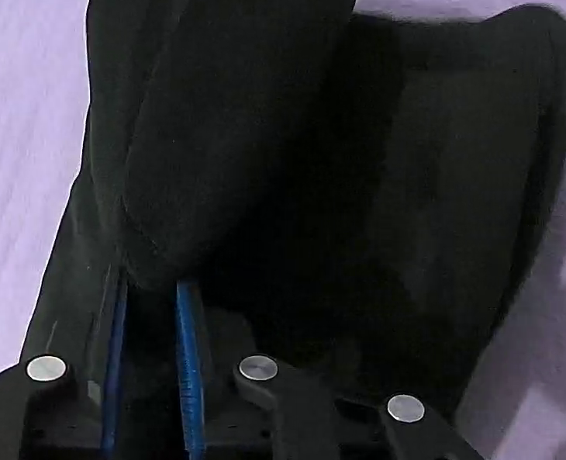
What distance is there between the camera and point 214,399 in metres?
0.08

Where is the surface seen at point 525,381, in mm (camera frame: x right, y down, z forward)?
(119, 72, 201)

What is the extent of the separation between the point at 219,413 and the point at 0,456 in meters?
0.04

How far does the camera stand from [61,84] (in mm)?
461

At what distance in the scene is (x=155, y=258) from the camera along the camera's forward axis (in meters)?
0.11

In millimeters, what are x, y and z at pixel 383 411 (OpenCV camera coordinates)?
(19, 31, 80)

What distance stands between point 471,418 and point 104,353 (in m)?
0.20

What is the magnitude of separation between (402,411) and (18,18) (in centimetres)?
71.4

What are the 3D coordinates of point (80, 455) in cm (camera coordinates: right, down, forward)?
(-2.9, 3.6, 6.4)

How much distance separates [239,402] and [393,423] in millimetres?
27

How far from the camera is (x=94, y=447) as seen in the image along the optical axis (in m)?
0.07

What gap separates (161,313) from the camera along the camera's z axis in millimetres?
113

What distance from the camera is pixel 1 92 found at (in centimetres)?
54.2

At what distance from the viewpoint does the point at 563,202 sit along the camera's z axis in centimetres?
20.5

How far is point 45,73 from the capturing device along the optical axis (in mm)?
485

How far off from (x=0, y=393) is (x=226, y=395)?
0.125ft

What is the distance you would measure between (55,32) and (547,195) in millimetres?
544

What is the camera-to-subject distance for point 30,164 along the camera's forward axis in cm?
45.9
